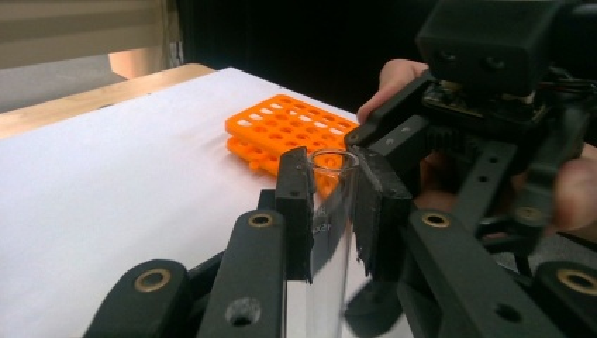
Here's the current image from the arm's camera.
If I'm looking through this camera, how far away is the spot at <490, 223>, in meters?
0.106
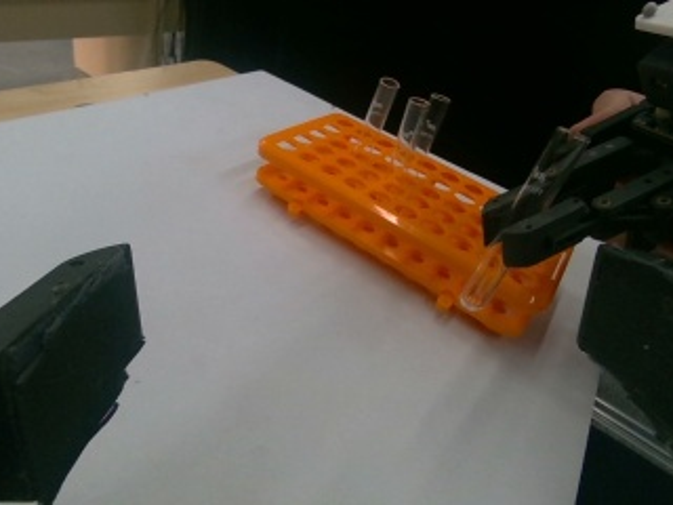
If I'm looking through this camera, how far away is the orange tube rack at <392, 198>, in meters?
0.345
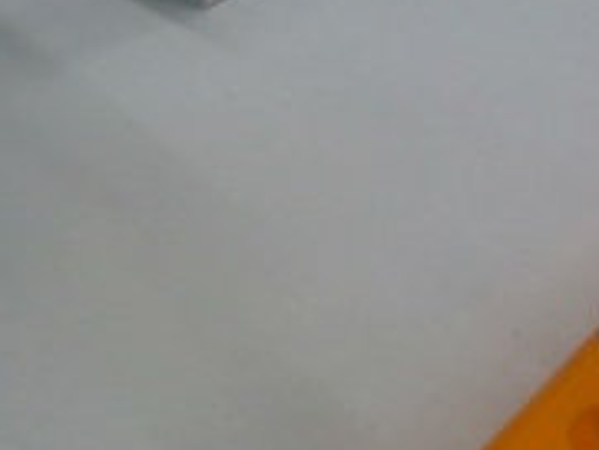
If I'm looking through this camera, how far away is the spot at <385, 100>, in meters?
0.308
